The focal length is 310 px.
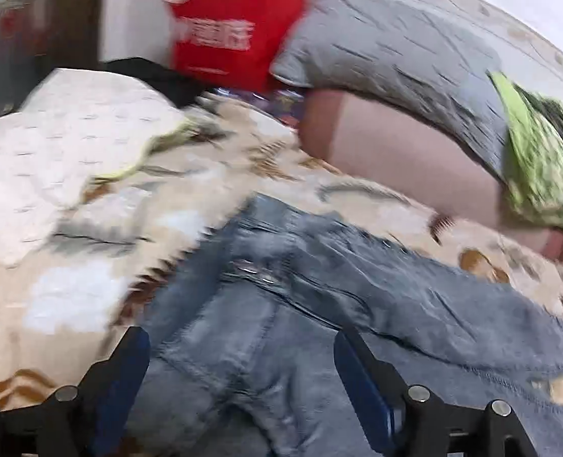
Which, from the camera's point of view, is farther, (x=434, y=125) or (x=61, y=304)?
(x=434, y=125)

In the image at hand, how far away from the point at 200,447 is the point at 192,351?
0.221 ft

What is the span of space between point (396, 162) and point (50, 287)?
26.81 inches

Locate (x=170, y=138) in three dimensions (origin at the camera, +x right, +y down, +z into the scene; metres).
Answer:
(-0.200, -0.168, 0.531)

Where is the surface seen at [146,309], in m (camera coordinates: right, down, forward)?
(-0.106, 0.064, 0.224)

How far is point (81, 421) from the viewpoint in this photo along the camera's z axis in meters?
0.053

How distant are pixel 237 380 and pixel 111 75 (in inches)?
24.64

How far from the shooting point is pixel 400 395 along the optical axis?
0.071 meters

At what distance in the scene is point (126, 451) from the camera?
14.5 cm

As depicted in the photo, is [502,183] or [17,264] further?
[502,183]

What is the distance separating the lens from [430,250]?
0.468 m

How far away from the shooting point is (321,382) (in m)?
0.208

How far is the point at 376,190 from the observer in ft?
1.973

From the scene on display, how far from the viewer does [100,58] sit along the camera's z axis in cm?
93.3

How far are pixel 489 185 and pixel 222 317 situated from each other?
685 millimetres

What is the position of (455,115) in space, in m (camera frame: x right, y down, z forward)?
(0.397, -0.255, 0.591)

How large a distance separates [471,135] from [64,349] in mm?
791

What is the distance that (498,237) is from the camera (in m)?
0.610

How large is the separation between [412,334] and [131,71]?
745mm

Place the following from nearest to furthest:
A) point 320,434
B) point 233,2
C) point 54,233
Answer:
point 320,434 → point 54,233 → point 233,2

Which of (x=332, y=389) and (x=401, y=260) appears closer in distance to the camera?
(x=332, y=389)

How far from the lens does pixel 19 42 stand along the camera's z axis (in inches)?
22.99

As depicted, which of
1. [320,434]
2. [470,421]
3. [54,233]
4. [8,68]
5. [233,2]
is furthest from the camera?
[8,68]
